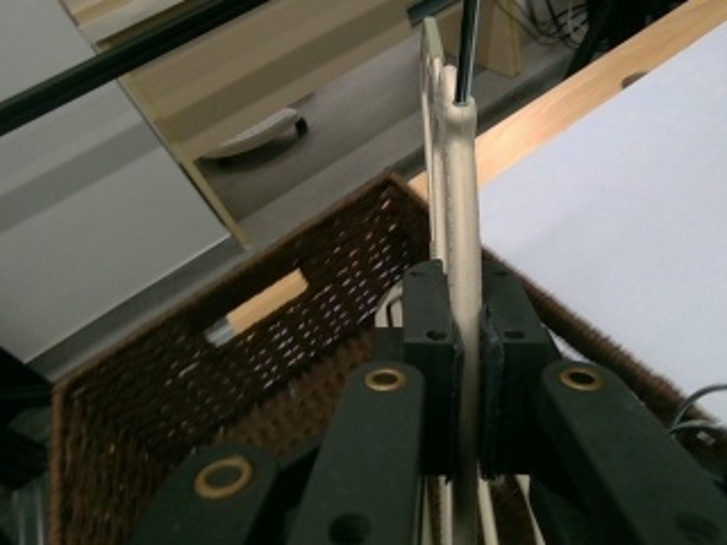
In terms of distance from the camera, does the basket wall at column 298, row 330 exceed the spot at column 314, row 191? Nope.
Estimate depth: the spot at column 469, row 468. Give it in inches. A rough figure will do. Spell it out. Three inches.
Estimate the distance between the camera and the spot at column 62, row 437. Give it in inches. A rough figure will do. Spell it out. Eleven inches.
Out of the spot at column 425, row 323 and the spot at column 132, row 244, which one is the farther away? The spot at column 132, row 244.
